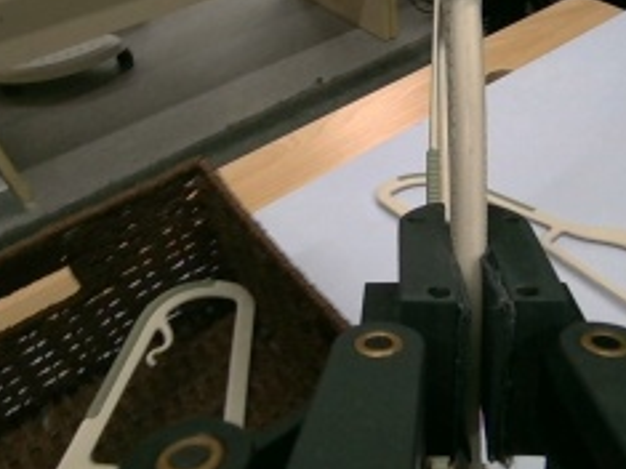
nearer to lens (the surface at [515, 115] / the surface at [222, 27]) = the surface at [515, 115]
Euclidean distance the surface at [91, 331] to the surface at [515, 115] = 41.2 centimeters
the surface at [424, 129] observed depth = 54.9 centimeters
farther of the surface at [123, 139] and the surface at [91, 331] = the surface at [123, 139]
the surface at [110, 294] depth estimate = 37.9 centimeters
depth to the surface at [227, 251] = 39.2 centimeters
